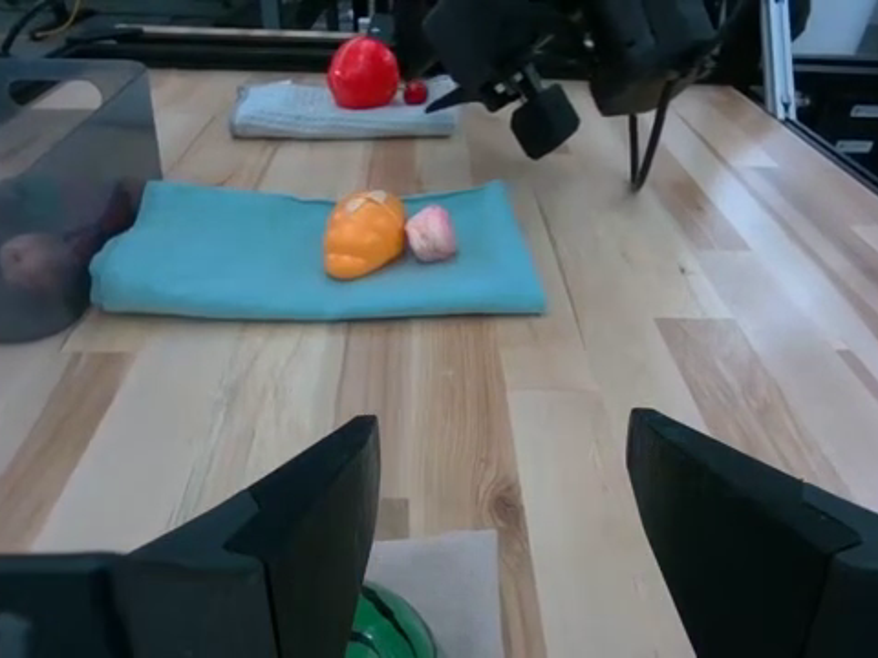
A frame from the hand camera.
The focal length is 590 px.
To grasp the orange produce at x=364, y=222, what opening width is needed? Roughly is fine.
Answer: About 4 cm
